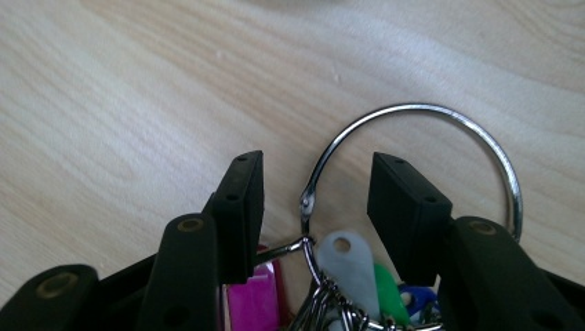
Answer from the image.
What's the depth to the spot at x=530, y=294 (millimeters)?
50 millimeters
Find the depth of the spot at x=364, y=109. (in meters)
0.118 meters
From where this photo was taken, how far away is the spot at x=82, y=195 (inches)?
4.9 inches
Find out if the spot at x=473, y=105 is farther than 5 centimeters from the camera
Yes
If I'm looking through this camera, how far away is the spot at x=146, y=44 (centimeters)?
11.9 centimeters
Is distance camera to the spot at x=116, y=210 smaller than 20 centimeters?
Yes
